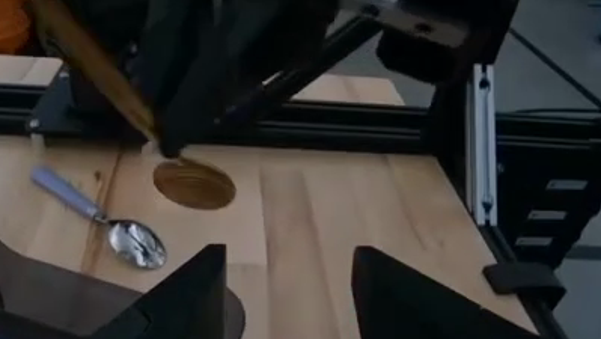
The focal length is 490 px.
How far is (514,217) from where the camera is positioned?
59.4 cm

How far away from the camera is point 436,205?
47.5cm

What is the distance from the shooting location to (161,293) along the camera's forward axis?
7.7cm

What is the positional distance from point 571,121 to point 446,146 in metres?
0.18

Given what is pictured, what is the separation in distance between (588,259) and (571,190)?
1392mm

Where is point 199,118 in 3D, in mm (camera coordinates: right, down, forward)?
(-33, -17, 157)

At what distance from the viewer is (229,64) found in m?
0.16

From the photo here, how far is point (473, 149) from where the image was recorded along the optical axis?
482 mm

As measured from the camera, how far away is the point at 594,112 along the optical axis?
0.64 m

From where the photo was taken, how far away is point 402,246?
1.375ft

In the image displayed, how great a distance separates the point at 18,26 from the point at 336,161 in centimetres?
229.2

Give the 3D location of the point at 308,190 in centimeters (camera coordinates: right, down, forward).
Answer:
(0.6, 2.0, 46.3)

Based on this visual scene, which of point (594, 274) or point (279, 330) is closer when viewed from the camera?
point (279, 330)

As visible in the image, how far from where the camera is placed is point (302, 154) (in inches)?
20.19

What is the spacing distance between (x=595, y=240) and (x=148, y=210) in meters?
1.89

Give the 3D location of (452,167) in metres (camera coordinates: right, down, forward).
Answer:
(0.155, -0.001, 0.518)

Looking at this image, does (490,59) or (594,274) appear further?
(594,274)

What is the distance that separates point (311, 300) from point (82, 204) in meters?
0.20

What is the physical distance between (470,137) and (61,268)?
1.249 feet

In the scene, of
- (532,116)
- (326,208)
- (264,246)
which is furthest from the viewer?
(532,116)

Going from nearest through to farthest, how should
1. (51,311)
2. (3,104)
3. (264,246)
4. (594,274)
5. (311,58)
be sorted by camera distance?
(311,58) < (51,311) < (264,246) < (3,104) < (594,274)

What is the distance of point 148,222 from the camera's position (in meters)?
0.40

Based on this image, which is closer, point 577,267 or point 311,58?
point 311,58
